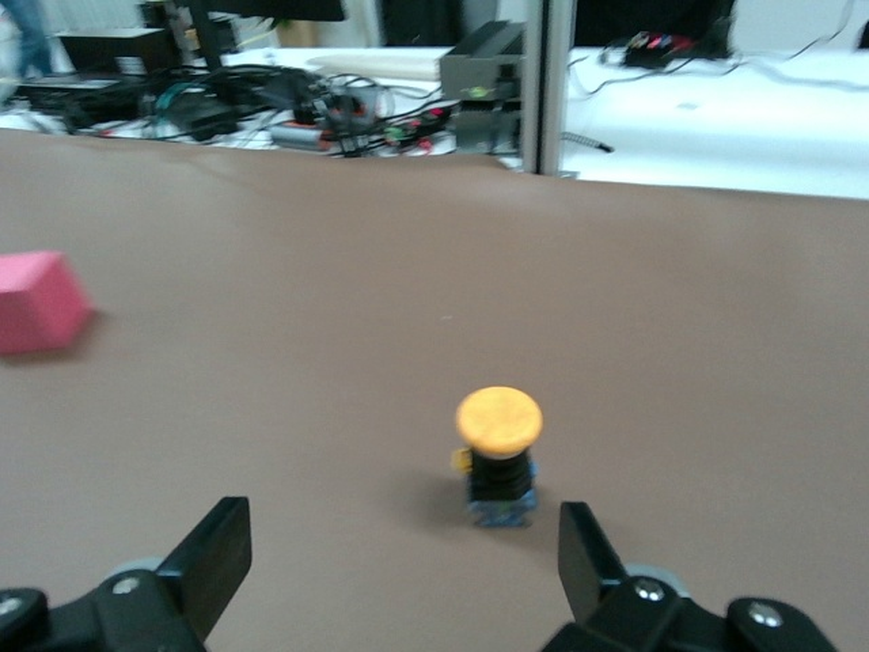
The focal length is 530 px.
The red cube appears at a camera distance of 41.6 cm.
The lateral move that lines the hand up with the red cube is 30.3 cm left.
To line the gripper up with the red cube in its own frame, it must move 5.8 cm up.
